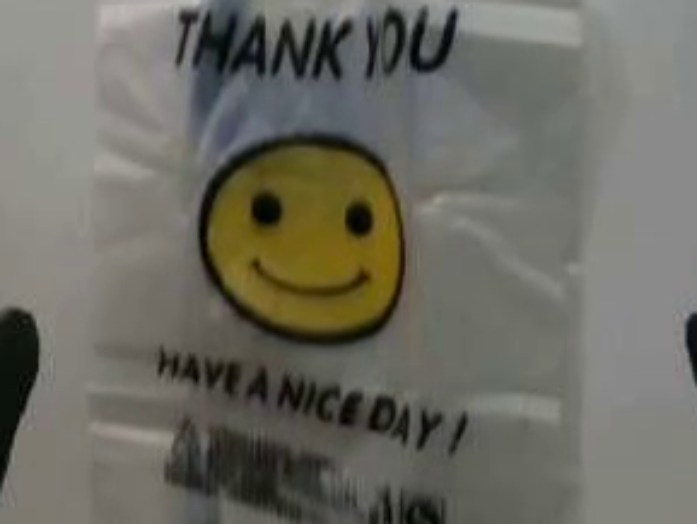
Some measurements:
farther item, the spot at pixel column 452, row 520 vs the spot at pixel column 90, row 377	The spot at pixel column 90, row 377
camera-to-garbage bag at pixel column 338, row 339 distance	43.6 cm
estimated depth of the spot at pixel column 198, row 134	45.4 cm
